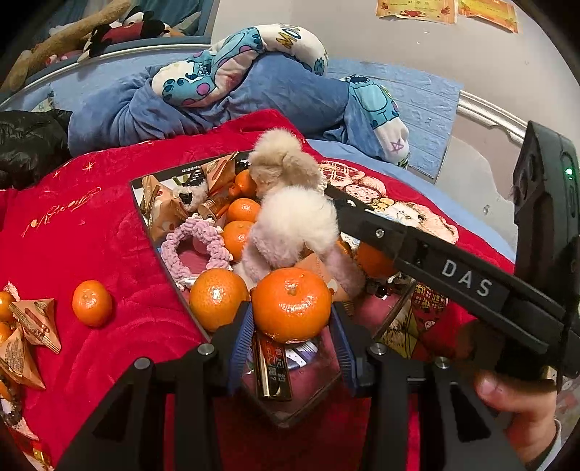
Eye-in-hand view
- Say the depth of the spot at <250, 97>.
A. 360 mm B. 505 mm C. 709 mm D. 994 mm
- B
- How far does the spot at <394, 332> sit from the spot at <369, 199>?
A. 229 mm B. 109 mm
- A
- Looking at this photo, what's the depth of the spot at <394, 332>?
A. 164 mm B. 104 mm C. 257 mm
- A
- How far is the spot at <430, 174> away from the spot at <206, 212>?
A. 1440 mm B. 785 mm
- B
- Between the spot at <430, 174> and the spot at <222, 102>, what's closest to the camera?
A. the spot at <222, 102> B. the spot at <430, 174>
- A
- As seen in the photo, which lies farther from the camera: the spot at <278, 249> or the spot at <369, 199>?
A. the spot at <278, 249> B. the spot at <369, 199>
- B
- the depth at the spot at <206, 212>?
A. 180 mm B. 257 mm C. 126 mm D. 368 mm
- A
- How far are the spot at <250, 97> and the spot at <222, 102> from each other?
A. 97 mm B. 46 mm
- A
